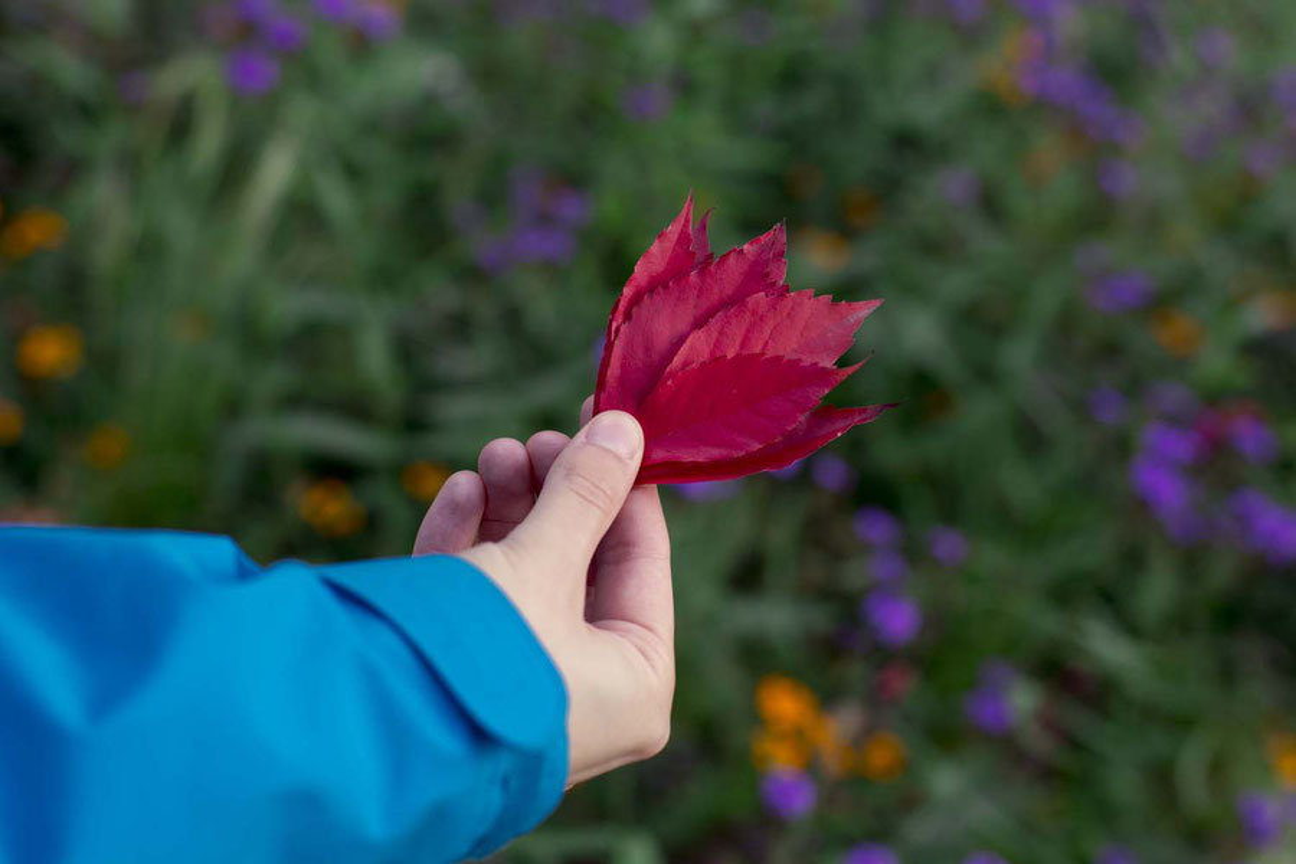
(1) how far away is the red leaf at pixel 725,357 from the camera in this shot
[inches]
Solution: 23.4 in
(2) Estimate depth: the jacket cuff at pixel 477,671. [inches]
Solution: 21.8 in
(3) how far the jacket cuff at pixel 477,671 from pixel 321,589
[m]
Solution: 0.061 m
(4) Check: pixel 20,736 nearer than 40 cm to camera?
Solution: no
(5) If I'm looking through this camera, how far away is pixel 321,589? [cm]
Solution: 55.5 cm
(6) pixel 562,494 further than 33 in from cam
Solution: no
